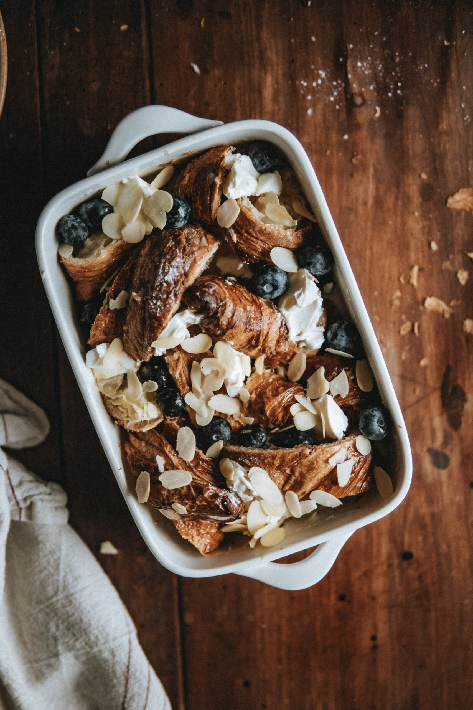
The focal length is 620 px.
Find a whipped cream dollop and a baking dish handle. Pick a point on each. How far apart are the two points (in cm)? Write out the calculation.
Whipped cream dollop: at (302, 309), depth: about 32.5 cm
Baking dish handle: at (147, 128), depth: about 31.8 cm
Offset in the image plane: about 12.2 cm
Depth offset = 32.5 - 31.8 = 0.7 cm
Total distance = sqrt(offset in the image plane^2 + depth offset^2) = sqrt(12.2^2 + 0.7^2) = 12.2 cm
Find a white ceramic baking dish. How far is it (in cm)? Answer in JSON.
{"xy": [111, 436], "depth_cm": 33.5}
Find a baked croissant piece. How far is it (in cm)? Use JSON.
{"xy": [307, 467], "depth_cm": 32.4}
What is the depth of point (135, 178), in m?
0.32
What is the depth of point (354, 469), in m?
0.33
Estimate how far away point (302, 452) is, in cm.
32.2
